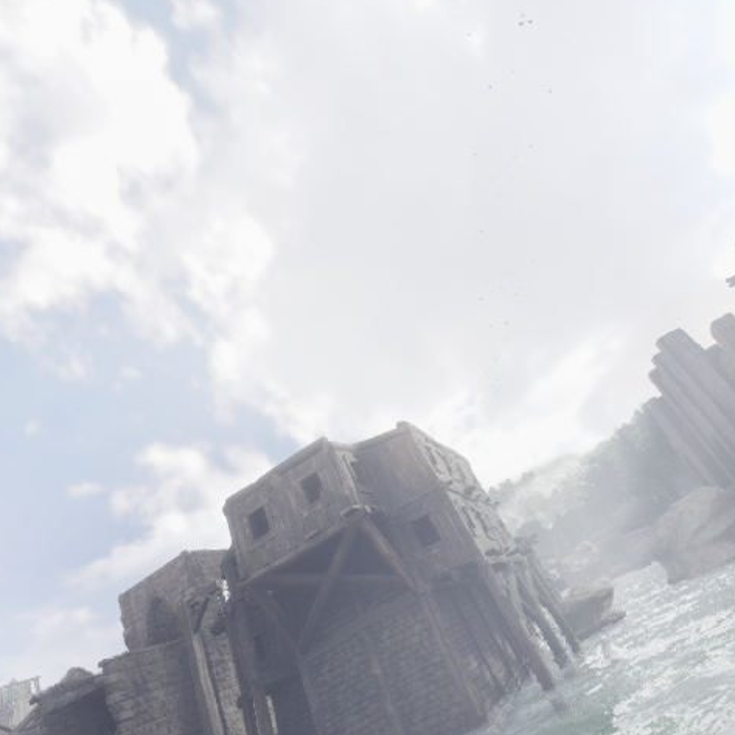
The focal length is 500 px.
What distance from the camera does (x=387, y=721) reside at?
50.1 ft

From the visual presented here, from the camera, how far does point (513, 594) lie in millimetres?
16963

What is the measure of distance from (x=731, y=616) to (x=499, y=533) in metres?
8.72

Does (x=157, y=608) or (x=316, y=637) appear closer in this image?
(x=316, y=637)

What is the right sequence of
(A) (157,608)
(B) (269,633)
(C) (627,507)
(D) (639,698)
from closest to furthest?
(D) (639,698) → (B) (269,633) → (A) (157,608) → (C) (627,507)

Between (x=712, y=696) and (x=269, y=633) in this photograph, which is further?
(x=269, y=633)

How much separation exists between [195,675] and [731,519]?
27.4m

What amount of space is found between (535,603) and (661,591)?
11.4 metres

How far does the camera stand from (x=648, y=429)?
56762 mm

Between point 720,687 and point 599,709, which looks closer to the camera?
point 720,687

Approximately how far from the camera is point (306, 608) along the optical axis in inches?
704

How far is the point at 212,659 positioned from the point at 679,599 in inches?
937

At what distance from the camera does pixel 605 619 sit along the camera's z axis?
2519 centimetres

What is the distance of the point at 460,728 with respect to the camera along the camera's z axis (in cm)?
1435

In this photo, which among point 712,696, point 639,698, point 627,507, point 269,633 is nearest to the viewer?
point 712,696

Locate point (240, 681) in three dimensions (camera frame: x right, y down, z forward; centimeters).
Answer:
(-522, 1314, 2076)

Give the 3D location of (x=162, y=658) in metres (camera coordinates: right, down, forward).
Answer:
(-10.65, 15.36, 26.54)

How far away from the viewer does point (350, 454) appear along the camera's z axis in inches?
737

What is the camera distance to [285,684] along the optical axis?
68.6 feet

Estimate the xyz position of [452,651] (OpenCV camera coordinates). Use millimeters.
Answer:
(2720, 8968, 15177)

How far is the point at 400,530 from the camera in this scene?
684 inches

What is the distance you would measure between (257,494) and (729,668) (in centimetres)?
1443

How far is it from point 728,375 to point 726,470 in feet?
50.3
